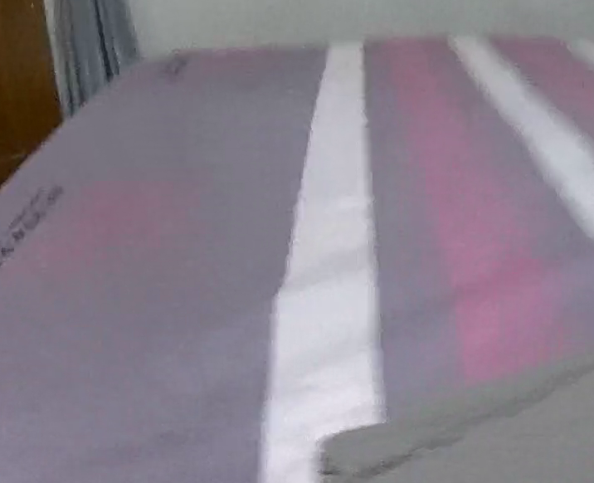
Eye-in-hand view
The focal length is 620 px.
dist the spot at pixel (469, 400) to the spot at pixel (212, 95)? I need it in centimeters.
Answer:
45.9
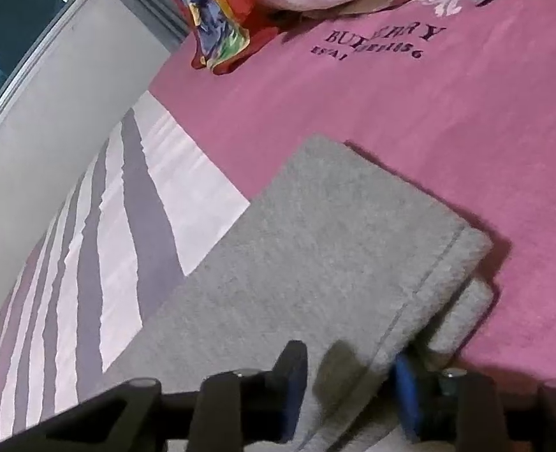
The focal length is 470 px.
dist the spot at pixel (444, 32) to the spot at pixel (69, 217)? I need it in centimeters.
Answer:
84.2
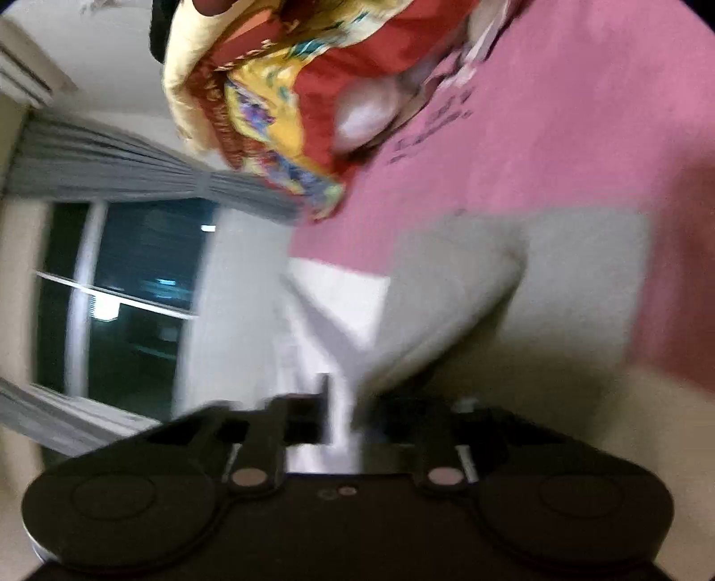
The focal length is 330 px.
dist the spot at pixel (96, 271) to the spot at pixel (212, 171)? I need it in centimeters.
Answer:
100.4
